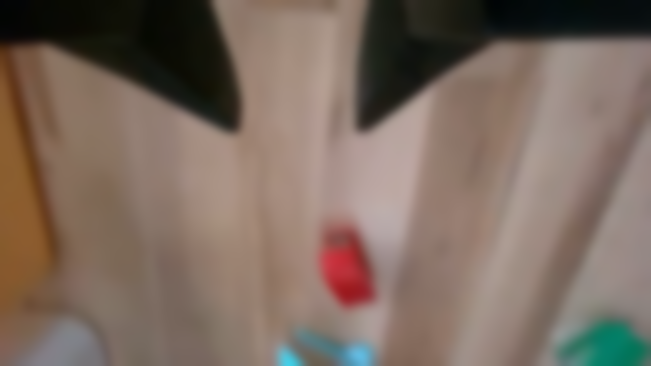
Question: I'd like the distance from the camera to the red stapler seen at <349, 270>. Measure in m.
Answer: 0.164

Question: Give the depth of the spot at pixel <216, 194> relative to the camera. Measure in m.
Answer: 0.180

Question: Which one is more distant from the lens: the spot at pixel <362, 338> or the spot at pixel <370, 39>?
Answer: spot at pixel <362, 338>

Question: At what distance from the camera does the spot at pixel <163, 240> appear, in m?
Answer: 0.195

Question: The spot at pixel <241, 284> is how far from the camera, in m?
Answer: 0.201

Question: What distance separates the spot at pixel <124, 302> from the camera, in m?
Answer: 0.217

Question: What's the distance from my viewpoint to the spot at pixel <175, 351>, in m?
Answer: 0.230

